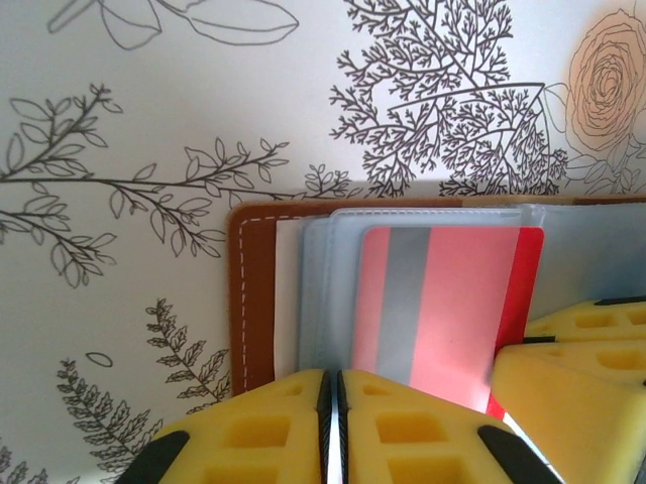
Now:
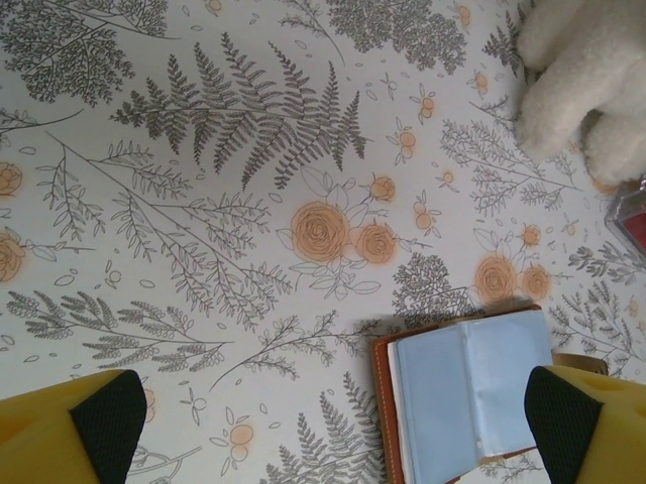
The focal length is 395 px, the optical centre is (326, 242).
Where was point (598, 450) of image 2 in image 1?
on the gripper
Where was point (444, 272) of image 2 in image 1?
[502, 27]
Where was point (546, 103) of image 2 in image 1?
out of view
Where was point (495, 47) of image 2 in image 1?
out of view
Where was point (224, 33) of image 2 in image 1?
out of view
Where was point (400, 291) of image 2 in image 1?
[363, 62]
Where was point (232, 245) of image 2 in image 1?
out of view
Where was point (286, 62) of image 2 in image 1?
out of view
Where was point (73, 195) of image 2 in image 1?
out of view
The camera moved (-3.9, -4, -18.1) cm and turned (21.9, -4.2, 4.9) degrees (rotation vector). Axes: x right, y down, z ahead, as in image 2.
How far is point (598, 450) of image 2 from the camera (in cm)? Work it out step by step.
In image 1: it moves with the camera, so can't triangulate
Estimated depth ~ 6.9 cm
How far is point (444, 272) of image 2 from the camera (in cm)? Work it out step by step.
In image 1: (502, 27)
Lens distortion: small
With the camera's turn undone = (502, 27) rotated by (-21.9, 4.2, -4.9) degrees = (502, 179)
Shift in y = 179 - 272 = -93 px
Pixels from centre = 179 - 242 = -63 px
Depth = (focal length * move down - pixels from centre * move ahead) / shift = (395 * (-4) - (-63) * (-18.1)) / (-93) = (-1580 - 1140.3) / (-93) = -2720.3 / (-93) = 29.3 cm
